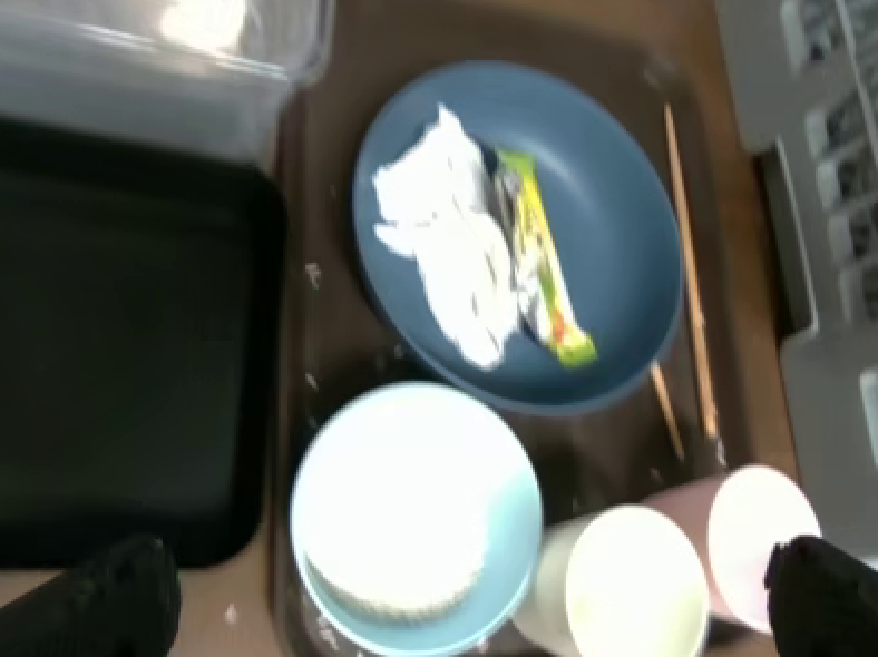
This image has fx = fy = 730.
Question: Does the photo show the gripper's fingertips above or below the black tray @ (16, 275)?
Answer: below

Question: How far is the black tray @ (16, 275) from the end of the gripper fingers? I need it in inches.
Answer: 12.4

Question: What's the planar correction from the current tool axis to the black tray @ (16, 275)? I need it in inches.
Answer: left by 8.1; down by 2.1

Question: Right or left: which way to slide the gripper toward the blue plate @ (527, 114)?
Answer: right

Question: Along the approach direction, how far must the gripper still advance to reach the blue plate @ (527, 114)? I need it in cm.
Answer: 37.8

